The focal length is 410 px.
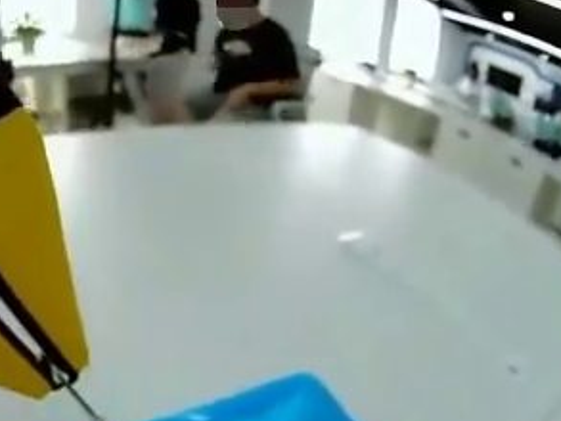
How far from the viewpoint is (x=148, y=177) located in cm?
53.8

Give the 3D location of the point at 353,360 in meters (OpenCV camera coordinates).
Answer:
(0.064, 0.117, 0.308)

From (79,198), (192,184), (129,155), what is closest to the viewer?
(79,198)

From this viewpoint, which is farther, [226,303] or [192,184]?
[192,184]

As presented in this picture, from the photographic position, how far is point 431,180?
0.851 m

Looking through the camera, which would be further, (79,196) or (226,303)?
(79,196)

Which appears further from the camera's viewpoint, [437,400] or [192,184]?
[192,184]

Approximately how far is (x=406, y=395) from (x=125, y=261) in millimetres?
275

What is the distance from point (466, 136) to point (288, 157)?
2019 millimetres

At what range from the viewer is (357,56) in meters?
4.460

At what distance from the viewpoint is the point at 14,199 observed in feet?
0.197

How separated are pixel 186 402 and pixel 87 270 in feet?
0.534

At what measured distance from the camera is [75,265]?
12.95 inches

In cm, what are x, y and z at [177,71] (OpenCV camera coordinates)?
(-51.1, -75.2, 202.7)

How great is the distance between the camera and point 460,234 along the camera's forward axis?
61.7 centimetres

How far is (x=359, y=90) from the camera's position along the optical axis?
111.16 inches

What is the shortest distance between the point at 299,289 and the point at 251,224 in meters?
0.123

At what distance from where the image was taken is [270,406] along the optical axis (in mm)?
202

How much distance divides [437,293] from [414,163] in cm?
57.4

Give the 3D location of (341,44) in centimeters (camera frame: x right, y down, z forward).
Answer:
(77.8, -183.0, 425.6)

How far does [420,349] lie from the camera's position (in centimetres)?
34.1

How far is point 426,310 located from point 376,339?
0.093 meters

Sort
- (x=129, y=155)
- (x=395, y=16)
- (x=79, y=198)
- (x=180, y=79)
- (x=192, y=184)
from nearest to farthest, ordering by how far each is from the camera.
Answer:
(x=79, y=198) < (x=192, y=184) < (x=129, y=155) < (x=180, y=79) < (x=395, y=16)
